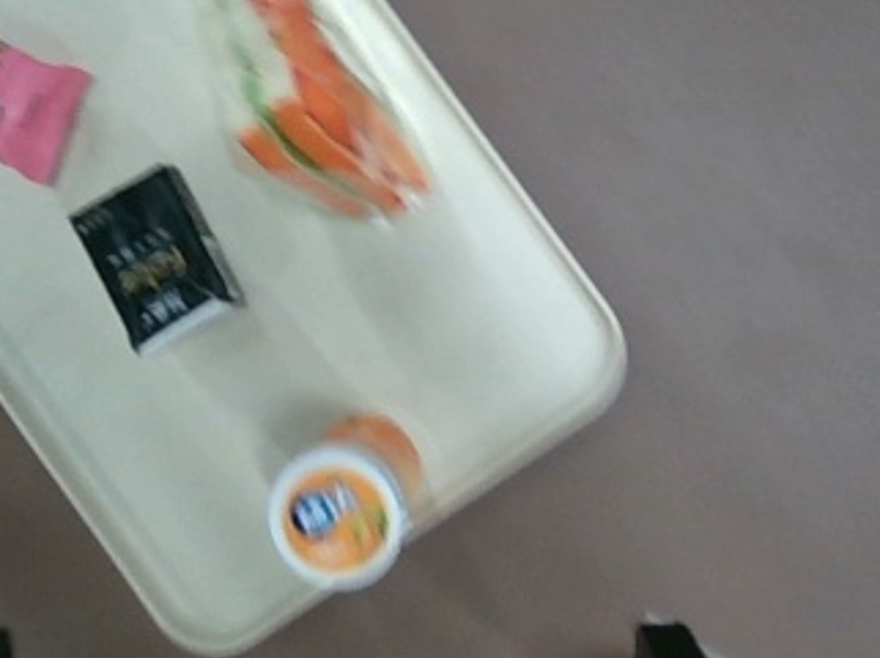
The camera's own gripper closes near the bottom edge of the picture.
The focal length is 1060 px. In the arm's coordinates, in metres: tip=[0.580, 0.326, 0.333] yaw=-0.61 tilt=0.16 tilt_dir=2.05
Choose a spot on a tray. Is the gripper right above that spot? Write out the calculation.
Tray: pixel (453, 319)
Going straight down, the gripper lands at: (493, 346)
Offset right in the picture ≈ -0.018 m
Offset up in the picture ≈ 0.013 m
Picture right, in the arm's axes = (cos(yaw), sin(yaw)) = (cos(-0.61), sin(-0.61)) = (0.820, -0.573)
Picture up, in the arm's axes = (-sin(yaw), cos(yaw)) = (0.573, 0.820)
Move = offset right * picture right + offset up * picture up = -0.018 * (0.820, -0.573) + 0.013 * (0.573, 0.820) = (-0.007, 0.021) m
Target = tip + move = (0.580, 0.326) + (-0.007, 0.021) = (0.573, 0.347) m
Distance to move = sqrt((-0.007)^2 + 0.021^2) = 0.022 m
Lined up (within 0.02 m)? 0.022 >= 0.02, so no
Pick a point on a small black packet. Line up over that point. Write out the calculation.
Small black packet: pixel (149, 242)
Going straight down, the gripper lands at: (493, 346)
Offset right in the picture ≈ -0.154 m
Offset up in the picture ≈ 0.052 m
Picture right, in the arm's axes = (cos(yaw), sin(yaw)) = (cos(-0.61), sin(-0.61)) = (0.820, -0.573)
Picture up, in the arm's axes = (-sin(yaw), cos(yaw)) = (0.573, 0.820)
Move = offset right * picture right + offset up * picture up = -0.154 * (0.820, -0.573) + 0.052 * (0.573, 0.820) = (-0.096, 0.131) m
Target = tip + move = (0.580, 0.326) + (-0.096, 0.131) = (0.484, 0.457) m
Distance to move = sqrt((-0.096)^2 + 0.131^2) = 0.162 m
Already lined up (within 0.02 m)? 0.162 >= 0.02, so no
